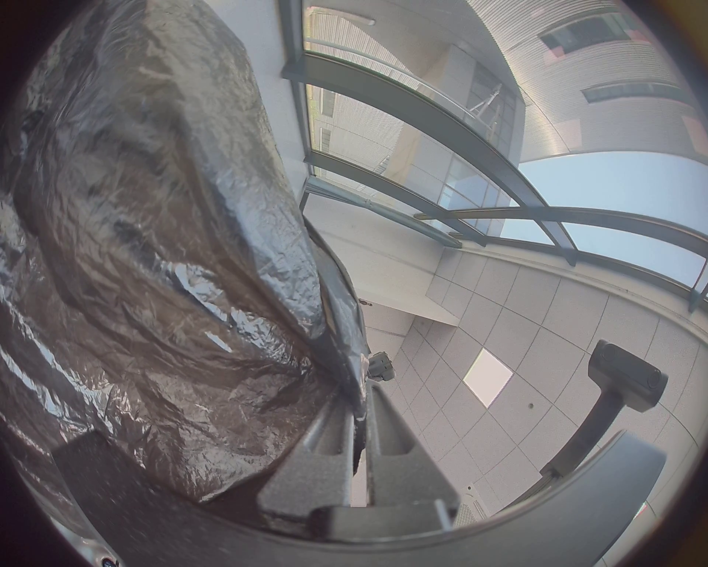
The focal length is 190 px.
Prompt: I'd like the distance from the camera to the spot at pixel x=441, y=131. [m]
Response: Approximately 0.76 m

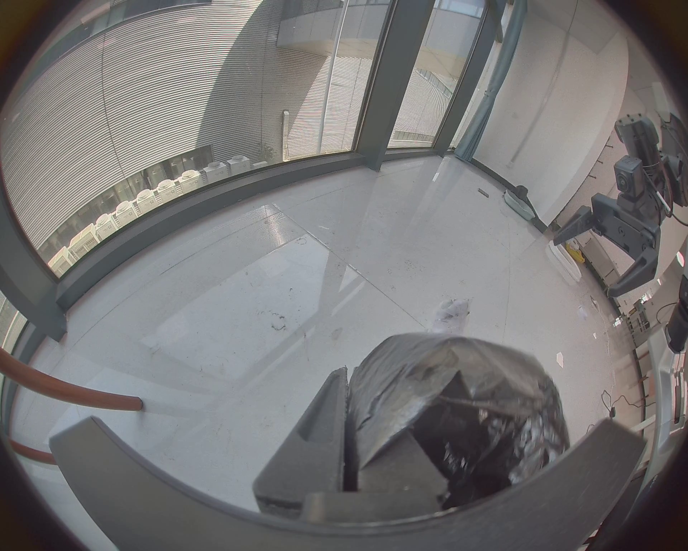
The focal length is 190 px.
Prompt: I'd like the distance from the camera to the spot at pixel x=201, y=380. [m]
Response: Approximately 0.25 m

